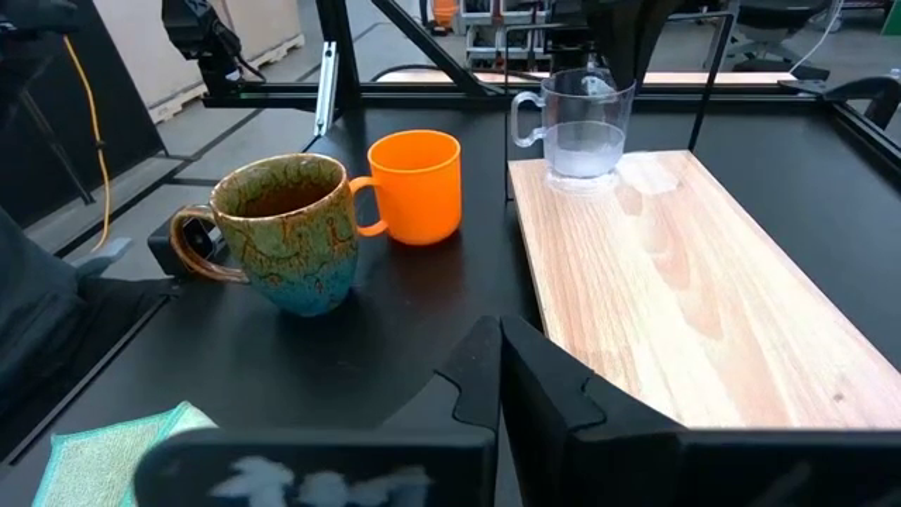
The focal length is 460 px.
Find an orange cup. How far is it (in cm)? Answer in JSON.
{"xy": [414, 157], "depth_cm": 45.6}
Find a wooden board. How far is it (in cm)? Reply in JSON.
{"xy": [683, 307], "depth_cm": 31.7}
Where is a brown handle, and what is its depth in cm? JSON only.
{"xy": [223, 273], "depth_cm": 38.1}
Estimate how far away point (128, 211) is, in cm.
212.1
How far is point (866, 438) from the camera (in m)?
0.034
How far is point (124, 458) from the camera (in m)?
0.286
